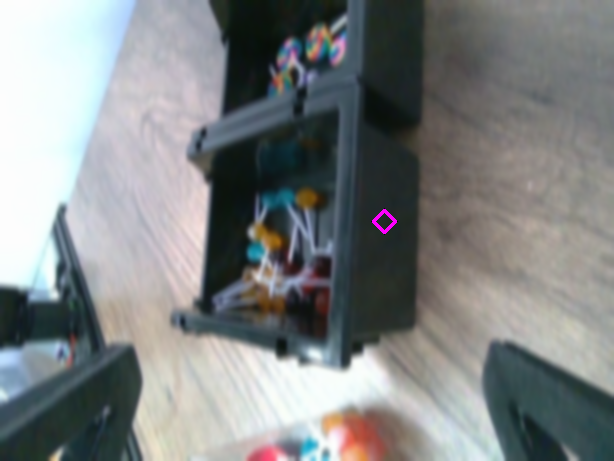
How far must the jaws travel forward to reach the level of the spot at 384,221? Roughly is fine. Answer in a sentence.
The remaining forward travel before the fingers are even with the spot at 384,221 is 4 inches.
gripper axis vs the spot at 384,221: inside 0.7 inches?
No.
